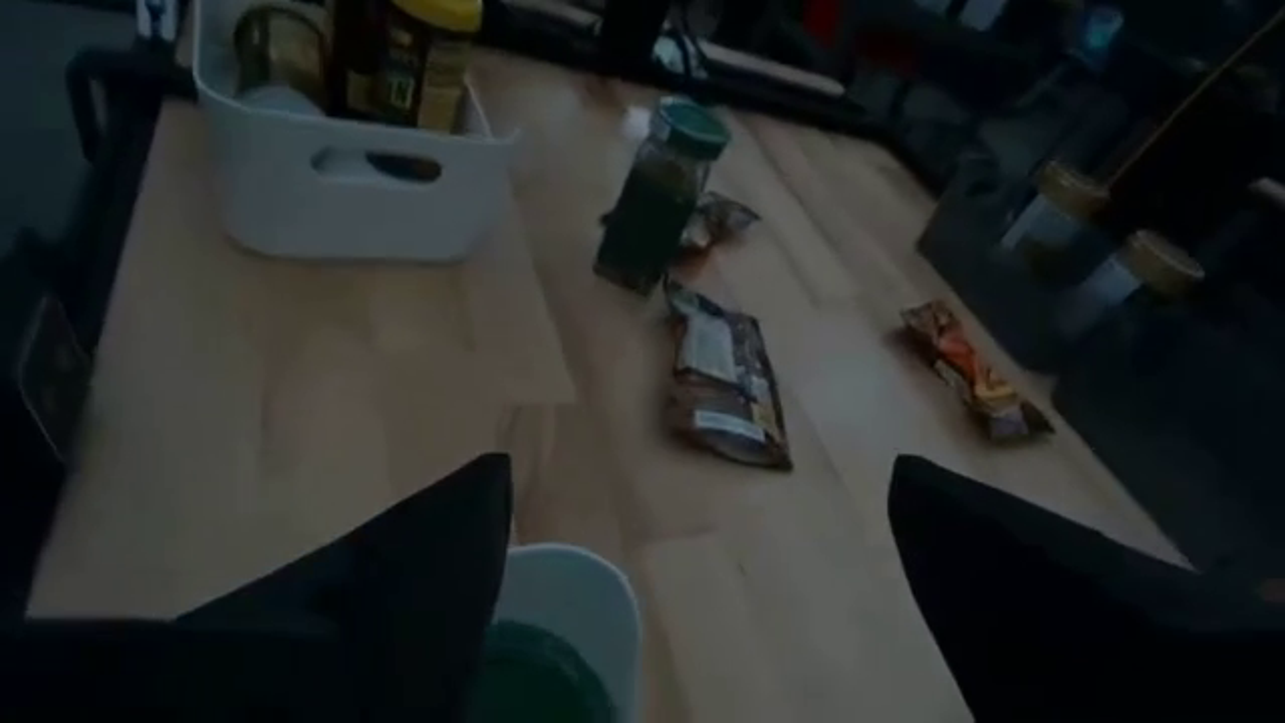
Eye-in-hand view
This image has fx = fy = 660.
**Question:** Is the green-lidded jar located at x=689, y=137 too big across to fit between gripper fingers set to 0.08 m? True or false?
**Answer:** False

**Question:** Going by the picture alone, is the green-lidded jar up or down from the tan lid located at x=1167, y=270? One word.
**Answer:** Up

**Question:** left or right: which way does the green-lidded jar go to reach the tan lid?
**Answer:** Right

